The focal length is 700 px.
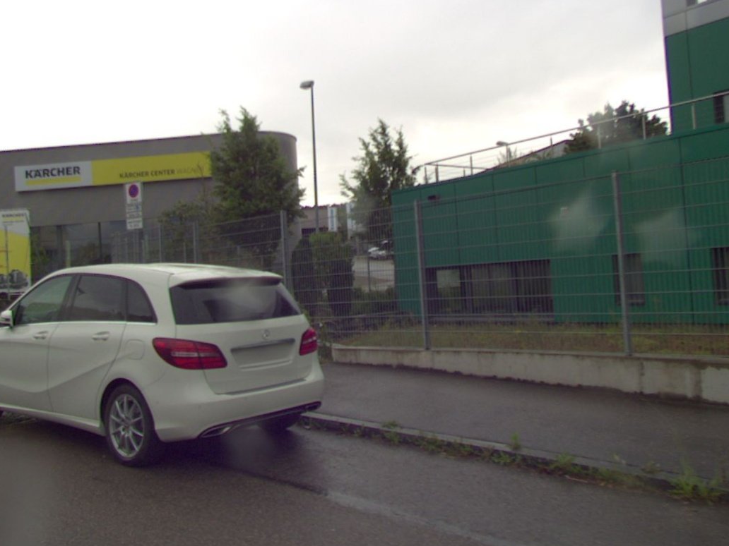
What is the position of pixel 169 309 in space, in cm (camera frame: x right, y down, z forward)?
(-150, 27, 530)

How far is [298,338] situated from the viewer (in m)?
5.95

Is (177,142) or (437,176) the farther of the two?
(177,142)

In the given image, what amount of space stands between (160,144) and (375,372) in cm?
3480

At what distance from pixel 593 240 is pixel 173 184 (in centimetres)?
3004

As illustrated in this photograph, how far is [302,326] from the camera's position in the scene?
20.0ft

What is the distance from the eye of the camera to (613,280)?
1538cm

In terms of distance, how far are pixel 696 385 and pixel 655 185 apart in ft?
28.1

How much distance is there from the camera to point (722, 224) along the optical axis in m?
13.7

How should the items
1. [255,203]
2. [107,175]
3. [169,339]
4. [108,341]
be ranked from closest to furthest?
[169,339], [108,341], [255,203], [107,175]

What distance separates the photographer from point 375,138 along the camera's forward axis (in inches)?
961

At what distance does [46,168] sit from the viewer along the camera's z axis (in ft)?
134

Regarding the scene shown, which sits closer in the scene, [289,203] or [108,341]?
[108,341]

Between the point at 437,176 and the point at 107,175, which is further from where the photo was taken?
the point at 107,175

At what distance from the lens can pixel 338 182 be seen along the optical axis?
24.5 m

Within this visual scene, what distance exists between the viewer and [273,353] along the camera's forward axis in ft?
18.4

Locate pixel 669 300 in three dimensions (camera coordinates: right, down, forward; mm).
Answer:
(5999, 514, 14500)

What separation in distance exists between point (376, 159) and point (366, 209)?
1847mm

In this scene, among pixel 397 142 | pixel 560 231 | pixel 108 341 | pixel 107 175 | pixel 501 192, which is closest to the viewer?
pixel 108 341

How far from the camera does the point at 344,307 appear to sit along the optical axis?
9780mm

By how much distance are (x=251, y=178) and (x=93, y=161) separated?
80.5ft

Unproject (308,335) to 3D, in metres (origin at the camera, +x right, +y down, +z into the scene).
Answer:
(-0.49, 0.52, 6.02)

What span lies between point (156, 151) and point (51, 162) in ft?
21.0
